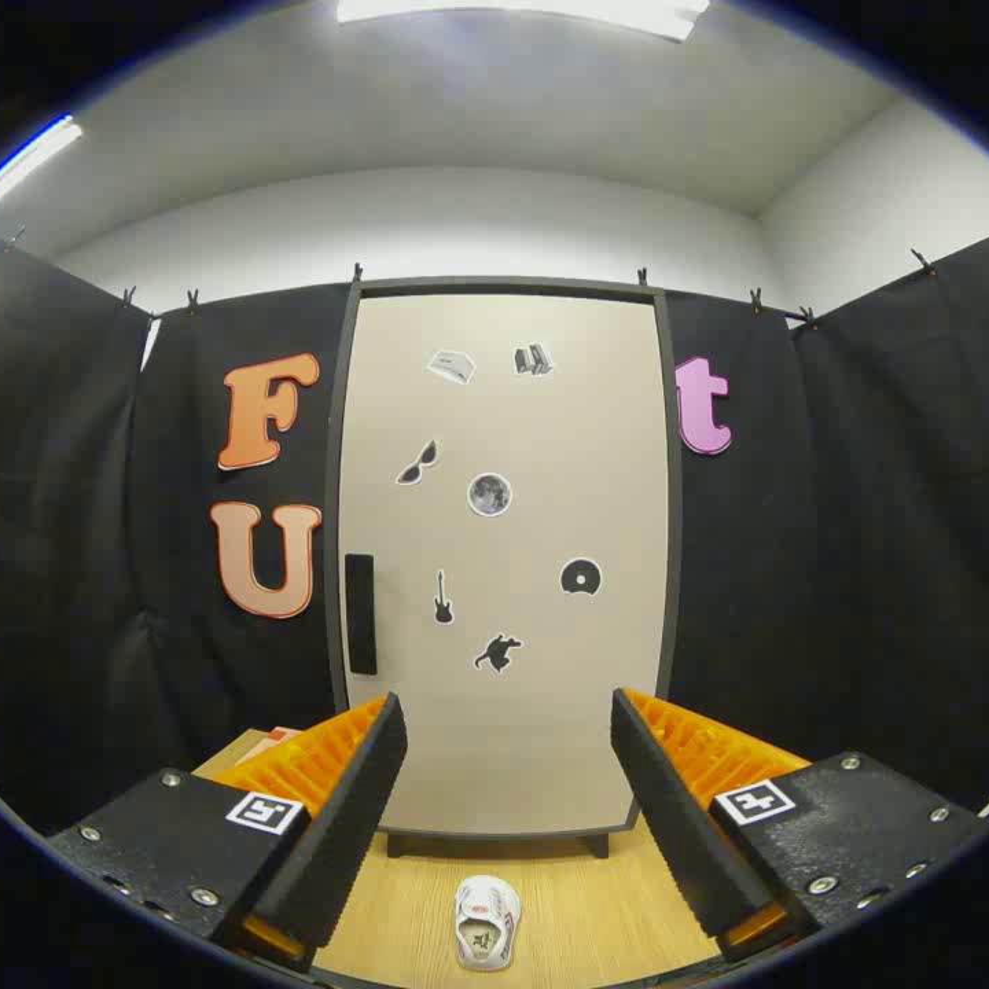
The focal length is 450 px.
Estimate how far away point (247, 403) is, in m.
1.057
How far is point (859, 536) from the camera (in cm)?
85.2
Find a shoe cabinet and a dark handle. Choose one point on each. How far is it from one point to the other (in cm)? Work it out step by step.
Shoe cabinet: at (508, 550), depth ≈ 46.5 cm
Dark handle: at (360, 614), depth ≈ 43.9 cm
Offset in the image plane ≈ 17.1 cm
Depth offset = 46.5 - 43.9 = 2.6 cm
Straight-line distance = sqrt(offset in the image plane^2 + depth offset^2) = sqrt(17.1^2 + 2.6^2) = 17.3 cm
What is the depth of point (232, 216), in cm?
128.9
